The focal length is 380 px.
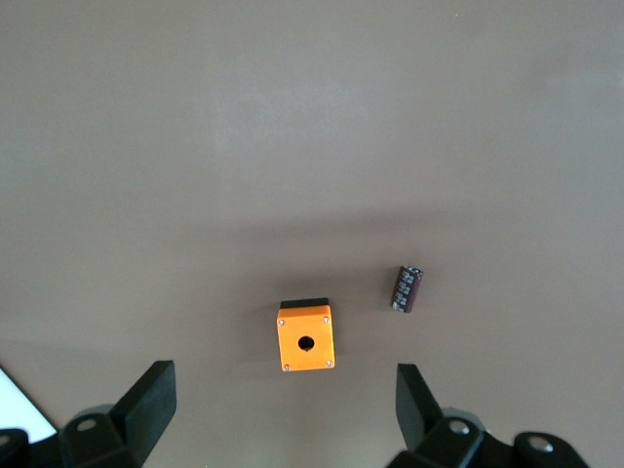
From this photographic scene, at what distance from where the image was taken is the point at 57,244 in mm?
535

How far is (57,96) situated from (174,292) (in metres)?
0.307

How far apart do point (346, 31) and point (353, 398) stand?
533mm

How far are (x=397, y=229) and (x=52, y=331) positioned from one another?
53.6 cm

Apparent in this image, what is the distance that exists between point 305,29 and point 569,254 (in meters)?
0.491

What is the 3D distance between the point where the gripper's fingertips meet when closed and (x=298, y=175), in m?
0.385

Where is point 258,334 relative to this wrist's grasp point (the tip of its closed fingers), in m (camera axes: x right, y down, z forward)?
(-0.073, 0.090, 0.406)

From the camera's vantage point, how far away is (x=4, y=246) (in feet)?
1.754

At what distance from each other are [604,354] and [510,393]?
157 millimetres

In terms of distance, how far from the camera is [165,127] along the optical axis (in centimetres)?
50.5

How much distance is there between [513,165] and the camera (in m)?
0.522

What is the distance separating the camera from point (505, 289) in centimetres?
56.0

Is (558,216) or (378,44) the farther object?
(558,216)

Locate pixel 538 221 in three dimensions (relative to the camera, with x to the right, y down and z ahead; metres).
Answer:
(0.323, -0.020, 0.539)

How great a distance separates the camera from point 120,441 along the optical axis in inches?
4.39

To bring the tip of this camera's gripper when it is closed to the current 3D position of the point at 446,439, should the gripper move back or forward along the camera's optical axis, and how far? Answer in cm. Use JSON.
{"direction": "back", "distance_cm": 6.3}

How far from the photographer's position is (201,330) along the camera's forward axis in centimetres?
56.6

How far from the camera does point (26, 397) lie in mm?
583

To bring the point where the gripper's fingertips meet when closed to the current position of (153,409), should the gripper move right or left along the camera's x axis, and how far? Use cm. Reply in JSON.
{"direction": "left", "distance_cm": 4.5}

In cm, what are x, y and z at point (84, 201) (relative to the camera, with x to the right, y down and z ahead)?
(-32.2, -4.8, 52.4)

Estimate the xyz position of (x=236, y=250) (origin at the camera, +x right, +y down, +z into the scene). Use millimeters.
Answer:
(-112, 21, 541)

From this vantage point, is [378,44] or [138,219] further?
[138,219]

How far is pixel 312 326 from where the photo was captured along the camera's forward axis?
1.665 ft

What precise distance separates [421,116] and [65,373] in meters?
0.653

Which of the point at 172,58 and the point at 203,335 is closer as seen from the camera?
the point at 172,58
